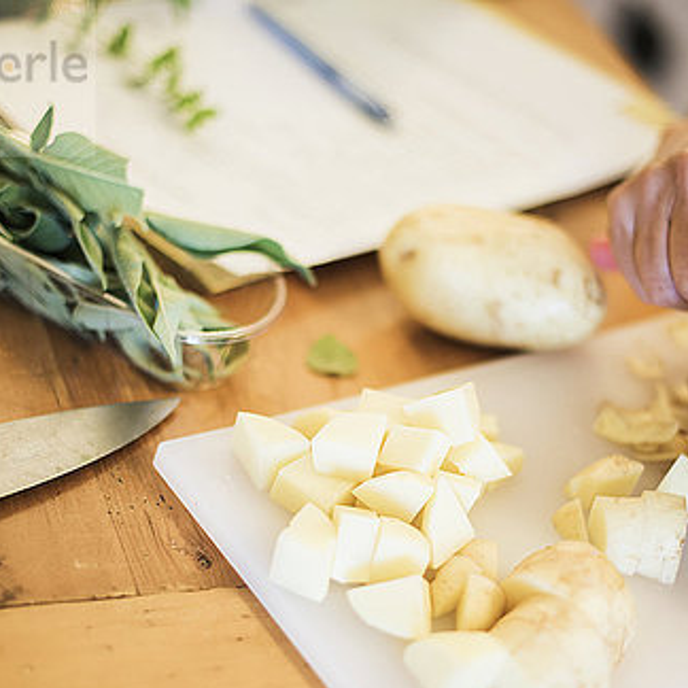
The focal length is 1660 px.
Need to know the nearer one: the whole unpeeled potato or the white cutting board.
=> The white cutting board is closer to the camera.
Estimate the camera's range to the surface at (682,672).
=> Somewhere near 0.672 m.
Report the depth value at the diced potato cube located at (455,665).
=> The camera is 0.621 m from the diced potato cube located at (455,665).
